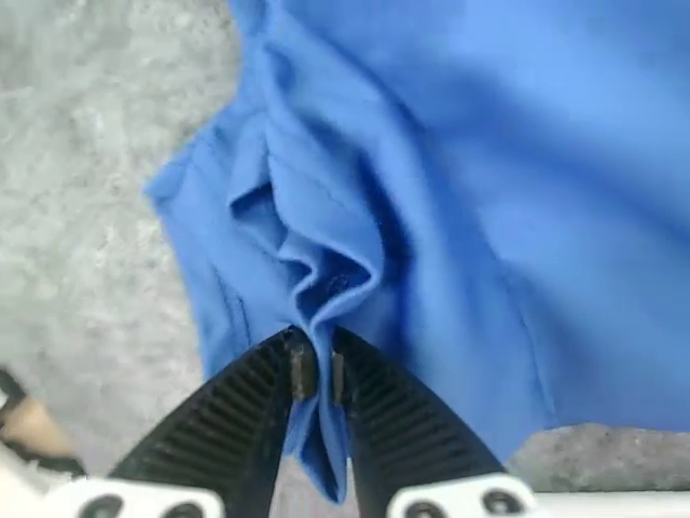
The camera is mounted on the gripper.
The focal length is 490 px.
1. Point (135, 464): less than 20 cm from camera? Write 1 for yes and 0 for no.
1
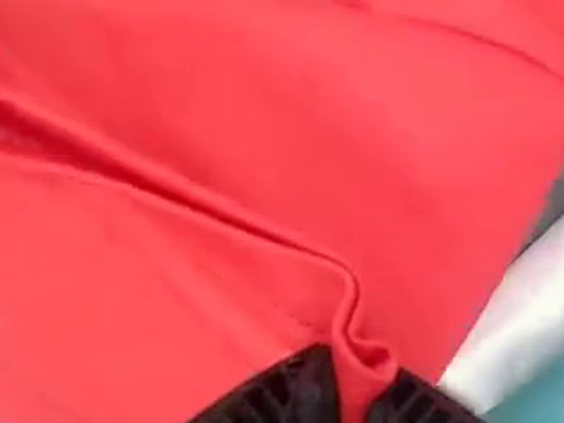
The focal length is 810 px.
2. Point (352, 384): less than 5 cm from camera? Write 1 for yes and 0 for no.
0
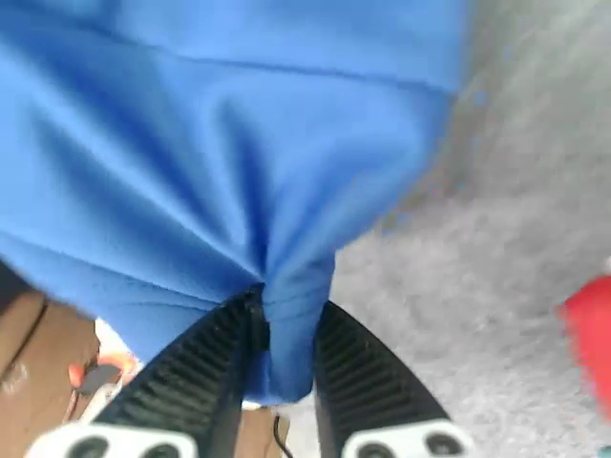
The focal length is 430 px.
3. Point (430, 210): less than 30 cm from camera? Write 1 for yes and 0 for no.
1
